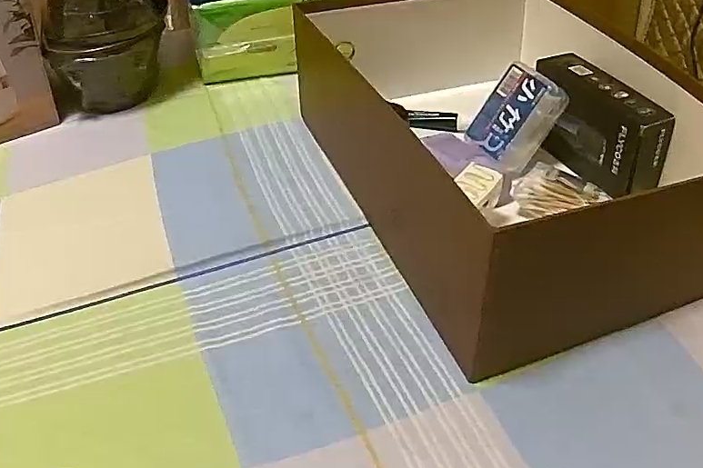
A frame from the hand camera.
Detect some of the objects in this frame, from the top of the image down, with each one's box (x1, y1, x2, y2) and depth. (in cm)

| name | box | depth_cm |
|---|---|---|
| black small box | [536, 54, 675, 196] | 47.9 |
| blue and white package | [467, 63, 568, 176] | 51.2 |

